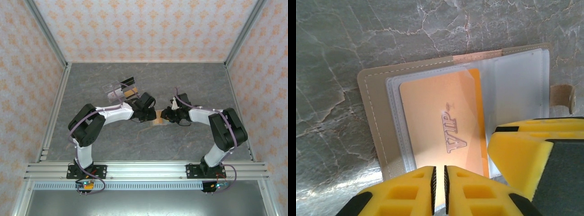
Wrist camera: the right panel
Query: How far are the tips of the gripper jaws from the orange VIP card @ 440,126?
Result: ~33 millimeters
